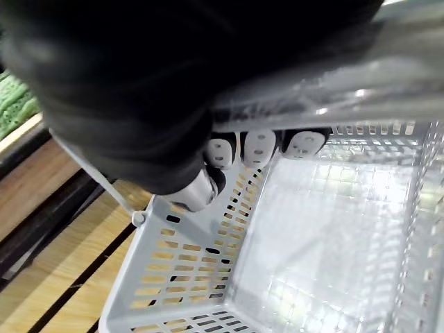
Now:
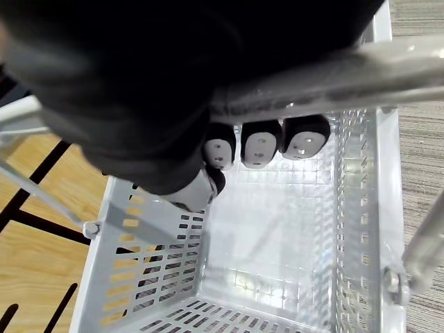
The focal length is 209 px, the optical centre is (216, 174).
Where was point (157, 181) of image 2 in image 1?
on the gripper
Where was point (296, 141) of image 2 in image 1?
on the gripper
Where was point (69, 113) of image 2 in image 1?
on the gripper
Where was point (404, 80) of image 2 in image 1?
moved
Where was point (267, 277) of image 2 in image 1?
out of view
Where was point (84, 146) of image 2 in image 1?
on the gripper
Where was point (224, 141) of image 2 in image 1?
on the gripper
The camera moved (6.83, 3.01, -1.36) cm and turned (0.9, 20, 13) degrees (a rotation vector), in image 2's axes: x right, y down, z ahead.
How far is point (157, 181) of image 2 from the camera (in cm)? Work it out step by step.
In image 1: it moves with the camera, so can't triangulate
Estimated depth ~ 7.5 cm
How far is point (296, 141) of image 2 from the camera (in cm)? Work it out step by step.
In image 1: it moves with the camera, so can't triangulate
Estimated depth ~ 9.2 cm
